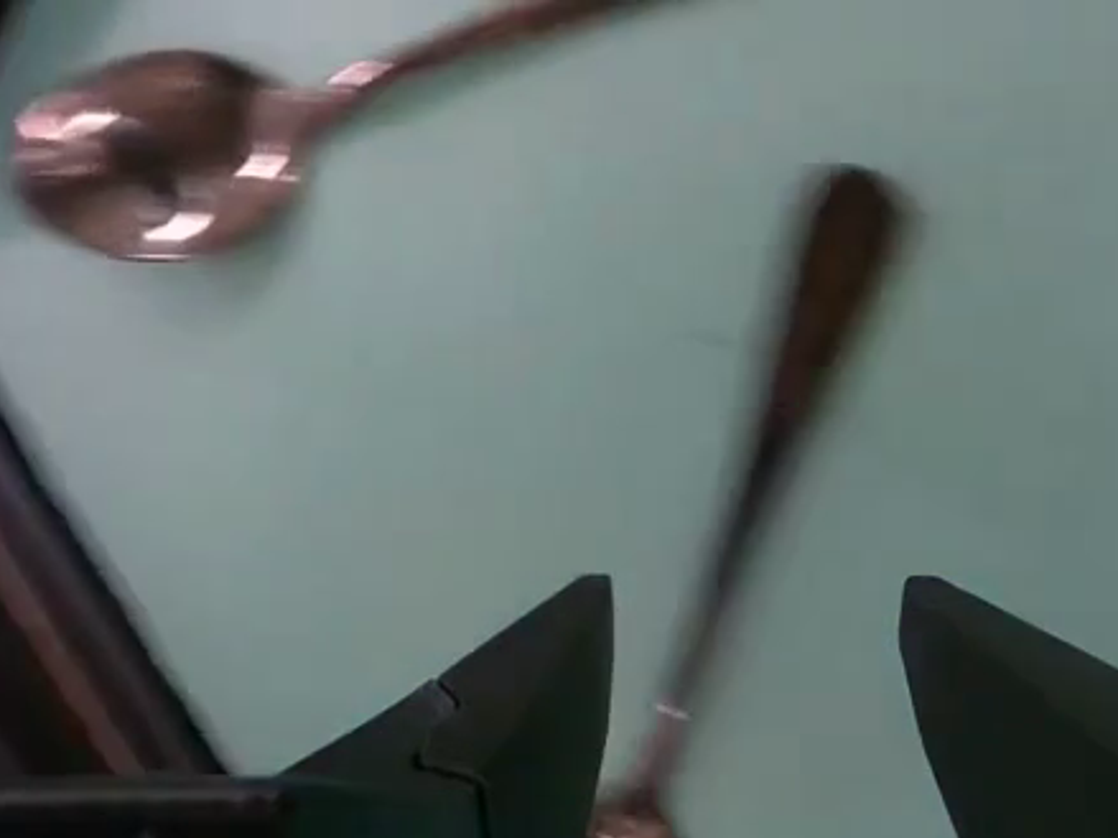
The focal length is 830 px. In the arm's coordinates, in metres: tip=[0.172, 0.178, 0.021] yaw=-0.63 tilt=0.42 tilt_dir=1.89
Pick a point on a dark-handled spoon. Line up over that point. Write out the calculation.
Dark-handled spoon: at (760, 485)
Spot straight below the gripper: (809, 561)
Error right in the image ≈ -0.008 m
Error up in the image ≈ 0.013 m
Image right, in the arm's axes = (cos(yaw), sin(yaw)) = (cos(-0.63), sin(-0.63)) = (0.808, -0.589)
Image up, in the arm's axes = (-sin(yaw), cos(yaw)) = (0.589, 0.808)
Move = error right × image right + error up × image up = -0.008 × (0.808, -0.589) + 0.013 × (0.589, 0.808) = (0.001, 0.015) m
New position = tip + move = (0.172, 0.178) + (0.001, 0.015) = (0.173, 0.193) m
Length of the move = √(0.001² + 0.015²) = 0.015 m
Lined up already (within 0.02 m)? 0.015 < 0.02, so yes
